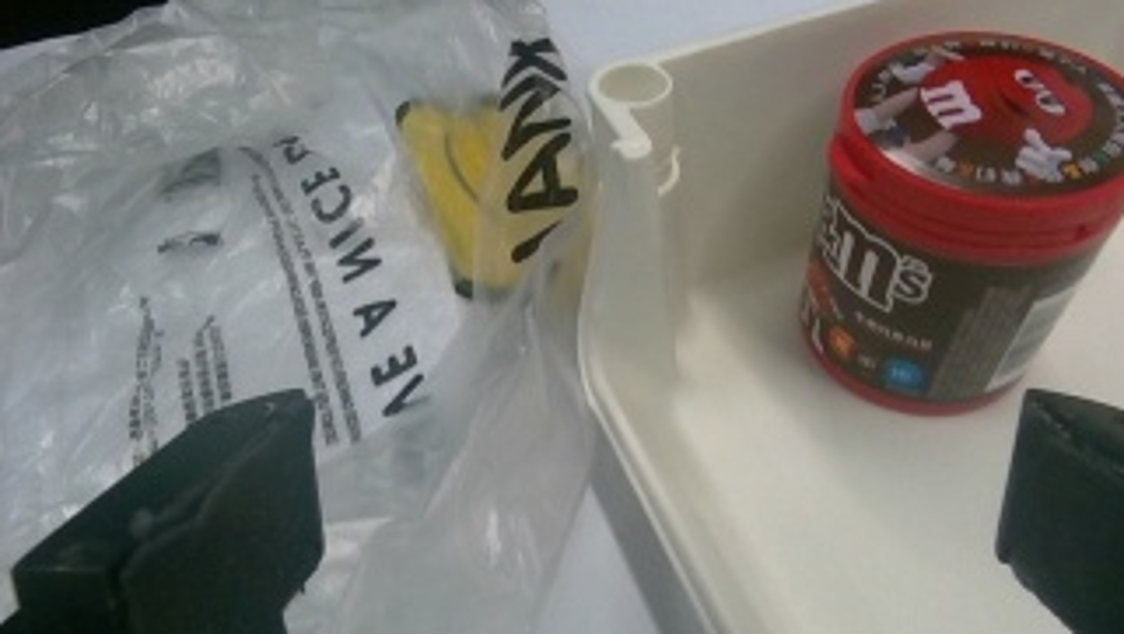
Query: Tell me if the can would slide into a 99 mm opening without touching the sides.
(A) Yes
(B) No
Result: (A)
Query: Estimate the actual length of the can.
(A) 92 mm
(B) 64 mm
Result: (A)
Query: Depth to the can, please.
(A) 305 mm
(B) 156 mm
Result: (B)
